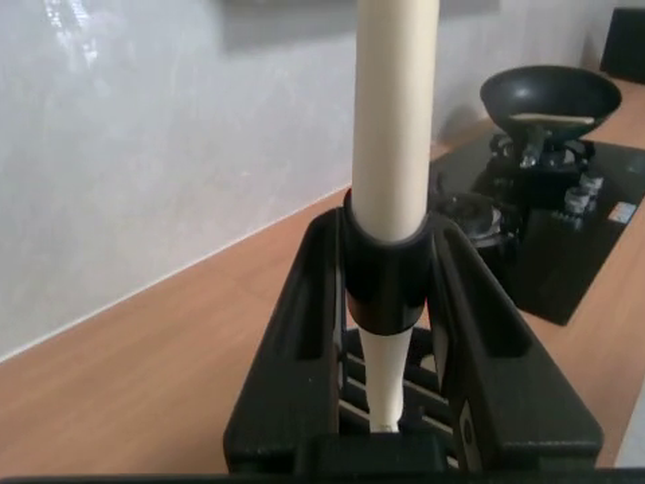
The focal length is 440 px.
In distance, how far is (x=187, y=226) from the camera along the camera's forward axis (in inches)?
27.98

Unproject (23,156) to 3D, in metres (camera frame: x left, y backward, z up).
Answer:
(0.343, -0.517, 0.098)

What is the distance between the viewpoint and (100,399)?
47.4cm

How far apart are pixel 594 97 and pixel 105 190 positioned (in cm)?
101.5

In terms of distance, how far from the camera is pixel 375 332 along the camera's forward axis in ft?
0.39

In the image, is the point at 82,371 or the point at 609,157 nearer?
the point at 82,371

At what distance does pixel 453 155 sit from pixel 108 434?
909 mm

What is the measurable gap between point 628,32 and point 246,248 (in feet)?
5.45

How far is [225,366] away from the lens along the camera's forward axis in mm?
503

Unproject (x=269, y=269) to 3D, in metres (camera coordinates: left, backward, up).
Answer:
(0.081, -0.678, -0.042)

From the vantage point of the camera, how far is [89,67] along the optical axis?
53.3 centimetres

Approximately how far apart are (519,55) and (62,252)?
1317 mm

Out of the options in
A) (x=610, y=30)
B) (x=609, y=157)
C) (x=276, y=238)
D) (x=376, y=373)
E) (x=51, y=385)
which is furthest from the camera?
(x=610, y=30)

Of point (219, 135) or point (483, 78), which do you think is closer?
point (219, 135)

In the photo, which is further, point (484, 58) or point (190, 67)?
point (484, 58)

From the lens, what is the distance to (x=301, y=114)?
803 millimetres

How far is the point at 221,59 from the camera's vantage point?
0.65m

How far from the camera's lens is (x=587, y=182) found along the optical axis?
79.1cm

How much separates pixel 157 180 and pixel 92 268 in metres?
0.15

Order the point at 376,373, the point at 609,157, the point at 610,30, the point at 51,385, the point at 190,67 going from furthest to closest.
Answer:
the point at 610,30 > the point at 609,157 > the point at 190,67 > the point at 51,385 > the point at 376,373

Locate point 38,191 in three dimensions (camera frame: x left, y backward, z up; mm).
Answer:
(341, -540, 61)

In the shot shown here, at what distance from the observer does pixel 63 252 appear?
1.927ft

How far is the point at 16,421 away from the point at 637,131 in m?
1.38
